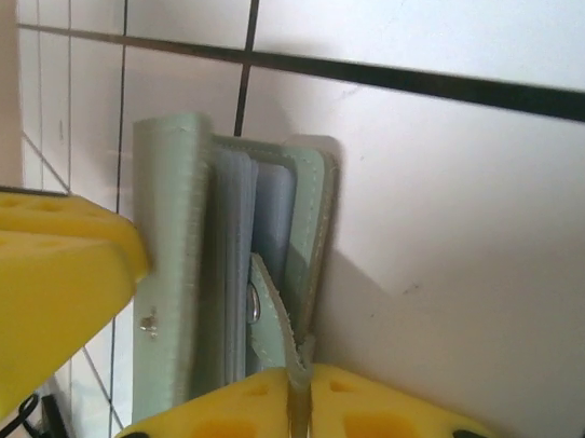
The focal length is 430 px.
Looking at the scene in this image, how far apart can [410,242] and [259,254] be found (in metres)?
0.04

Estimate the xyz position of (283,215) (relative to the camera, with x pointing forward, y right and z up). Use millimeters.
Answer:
(97, -2, 1)

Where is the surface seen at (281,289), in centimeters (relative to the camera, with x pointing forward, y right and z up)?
(10.2, -0.3, -1.7)

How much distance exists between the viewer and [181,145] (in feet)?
0.30

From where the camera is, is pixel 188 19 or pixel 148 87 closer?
pixel 188 19

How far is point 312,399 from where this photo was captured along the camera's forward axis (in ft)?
0.24

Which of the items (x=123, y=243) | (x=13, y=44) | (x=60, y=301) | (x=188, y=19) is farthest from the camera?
(x=13, y=44)

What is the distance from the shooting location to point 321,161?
0.296 ft

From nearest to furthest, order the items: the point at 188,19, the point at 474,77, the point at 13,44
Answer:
the point at 474,77 → the point at 188,19 → the point at 13,44

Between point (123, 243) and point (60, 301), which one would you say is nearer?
point (60, 301)

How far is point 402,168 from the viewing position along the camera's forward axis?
0.08 m

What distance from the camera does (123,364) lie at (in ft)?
0.73

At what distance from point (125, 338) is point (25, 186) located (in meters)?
0.31

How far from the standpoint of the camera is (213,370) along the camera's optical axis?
0.356 feet

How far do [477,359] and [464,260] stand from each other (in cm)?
1.7

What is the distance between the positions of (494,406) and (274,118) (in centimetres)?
7.8

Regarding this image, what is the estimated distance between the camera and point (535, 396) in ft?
0.21

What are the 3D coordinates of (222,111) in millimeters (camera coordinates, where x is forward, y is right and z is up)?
(126, -21, 32)

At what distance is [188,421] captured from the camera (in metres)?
0.07

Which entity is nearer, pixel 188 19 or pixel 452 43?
pixel 452 43

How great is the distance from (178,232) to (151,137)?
1.12 inches

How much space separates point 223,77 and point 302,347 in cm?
7.9

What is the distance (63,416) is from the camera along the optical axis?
379mm
